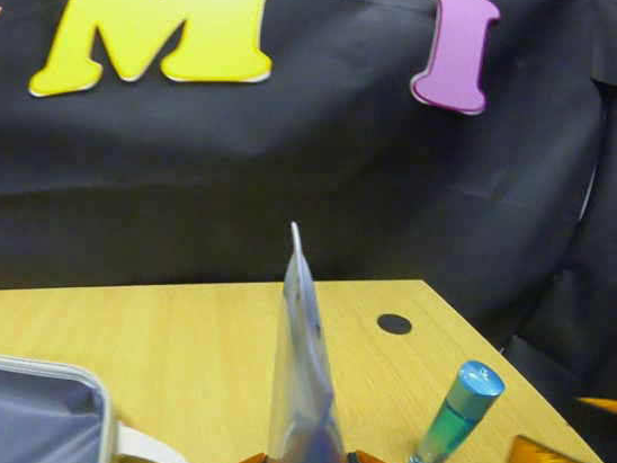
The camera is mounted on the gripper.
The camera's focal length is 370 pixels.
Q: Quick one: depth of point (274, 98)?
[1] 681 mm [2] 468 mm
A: [2]
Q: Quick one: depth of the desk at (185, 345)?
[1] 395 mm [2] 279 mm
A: [1]
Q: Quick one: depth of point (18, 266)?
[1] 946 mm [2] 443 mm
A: [2]
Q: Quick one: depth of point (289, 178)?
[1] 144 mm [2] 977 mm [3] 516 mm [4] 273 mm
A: [3]
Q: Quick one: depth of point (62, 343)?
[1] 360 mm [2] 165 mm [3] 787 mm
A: [1]
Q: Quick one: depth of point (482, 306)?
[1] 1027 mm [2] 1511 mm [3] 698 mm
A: [3]
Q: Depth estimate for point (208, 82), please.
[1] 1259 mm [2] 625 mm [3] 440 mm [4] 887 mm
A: [3]
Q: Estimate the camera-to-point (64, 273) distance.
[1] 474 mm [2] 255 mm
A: [1]
